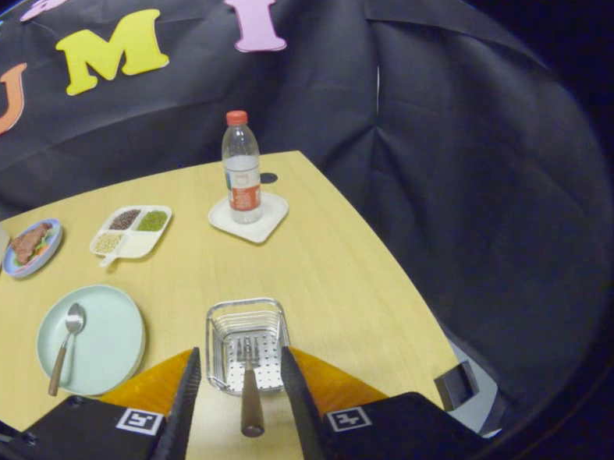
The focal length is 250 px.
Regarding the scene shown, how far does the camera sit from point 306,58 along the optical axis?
0.66 metres

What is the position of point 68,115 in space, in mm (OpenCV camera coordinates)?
(-699, -450, 424)

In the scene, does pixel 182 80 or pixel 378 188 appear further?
pixel 378 188

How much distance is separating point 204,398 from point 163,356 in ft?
0.28

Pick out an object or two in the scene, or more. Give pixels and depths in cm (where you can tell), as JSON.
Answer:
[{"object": "spoon", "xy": [66, 346], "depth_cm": 19.6}, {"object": "water bottle", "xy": [242, 168]}, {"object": "white coaster", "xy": [250, 218], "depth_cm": 45.5}, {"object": "fork", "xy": [250, 384]}, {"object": "wire cutlery holder", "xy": [246, 343]}, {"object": "pale green plate", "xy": [106, 346], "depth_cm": 22.4}]

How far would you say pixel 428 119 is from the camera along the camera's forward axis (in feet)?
2.20

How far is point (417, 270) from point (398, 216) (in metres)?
0.27

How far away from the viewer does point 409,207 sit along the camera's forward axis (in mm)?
915

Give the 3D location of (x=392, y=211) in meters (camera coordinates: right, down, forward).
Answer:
(0.361, -0.088, 1.001)

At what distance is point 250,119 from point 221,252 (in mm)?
591

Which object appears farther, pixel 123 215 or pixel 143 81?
pixel 143 81

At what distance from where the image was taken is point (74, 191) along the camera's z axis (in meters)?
0.59

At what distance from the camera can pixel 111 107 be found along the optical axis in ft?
1.65

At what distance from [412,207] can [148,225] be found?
0.87 metres

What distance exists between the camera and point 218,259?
1.294 feet

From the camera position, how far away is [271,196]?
539mm

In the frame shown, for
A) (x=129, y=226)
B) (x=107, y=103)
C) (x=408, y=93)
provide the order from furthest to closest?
1. (x=408, y=93)
2. (x=107, y=103)
3. (x=129, y=226)

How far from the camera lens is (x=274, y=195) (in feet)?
1.78
